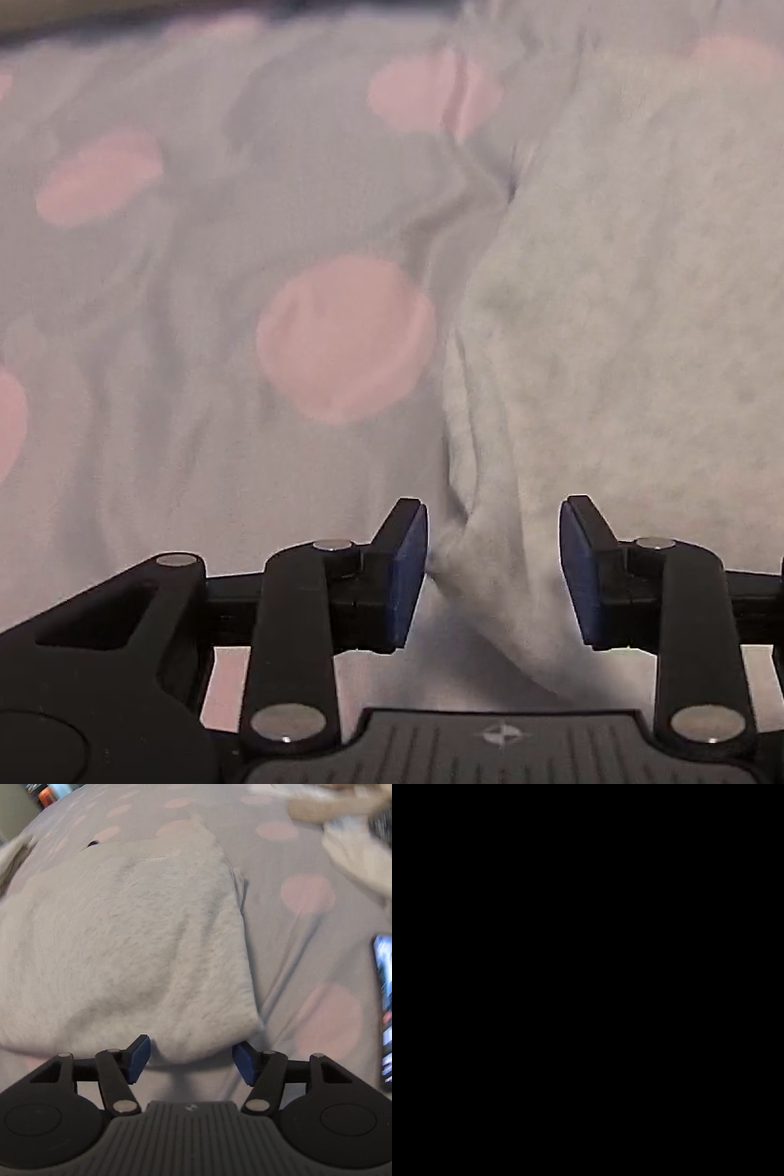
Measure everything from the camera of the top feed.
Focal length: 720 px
Query: How far back is point (449, 303) relative to point (170, 716), as seen by the camera?
A: 151 millimeters B: 313 millimeters C: 217 millimeters D: 104 millimeters
Result: C: 217 millimeters
Query: How far away does point (94, 429) sit from the point where this was shot?
A: 2579 millimeters B: 269 millimeters C: 1215 millimeters D: 572 millimeters
Result: B: 269 millimeters
Query: Find the distance between point (85, 164) and the camera.
A: 350 millimeters B: 494 millimeters
Result: A: 350 millimeters
Query: what depth is point (51, 38) at
A: 429 millimeters B: 117 millimeters C: 224 millimeters
Result: A: 429 millimeters
Query: In this picture, how far from the camera is point (363, 491)?
A: 484 millimeters B: 246 millimeters C: 952 millimeters
Result: B: 246 millimeters
Query: How much is the distance from point (363, 491) to point (85, 164)?
A: 243 millimeters B: 55 millimeters C: 26 millimeters D: 115 millimeters
Result: A: 243 millimeters
Query: Taking depth into account, what's the distance between point (449, 303) and point (170, 716)?
A: 150 millimeters B: 358 millimeters C: 232 millimeters
Result: C: 232 millimeters
